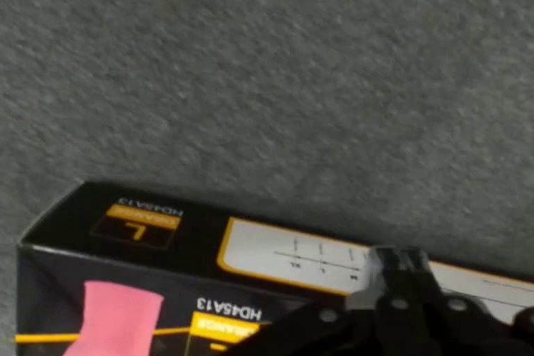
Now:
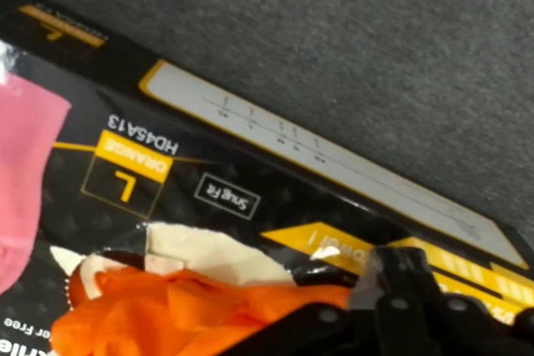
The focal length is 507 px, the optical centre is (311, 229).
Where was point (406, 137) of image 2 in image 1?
hidden
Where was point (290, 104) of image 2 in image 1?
hidden
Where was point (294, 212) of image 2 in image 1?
out of view
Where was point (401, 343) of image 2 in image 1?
on the gripper
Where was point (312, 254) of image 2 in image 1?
out of view
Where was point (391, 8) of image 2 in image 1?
[488, 194]
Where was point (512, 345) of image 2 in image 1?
on the gripper
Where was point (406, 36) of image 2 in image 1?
[500, 215]
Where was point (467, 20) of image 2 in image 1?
out of view
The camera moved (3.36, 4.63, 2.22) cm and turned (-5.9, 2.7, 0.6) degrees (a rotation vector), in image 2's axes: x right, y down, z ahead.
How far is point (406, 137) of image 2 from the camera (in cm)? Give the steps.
In image 1: hidden, so can't triangulate
Depth by eye ≈ 21.9 cm
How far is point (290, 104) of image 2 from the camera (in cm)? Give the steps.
In image 1: hidden, so can't triangulate
Depth by eye ≈ 20.9 cm
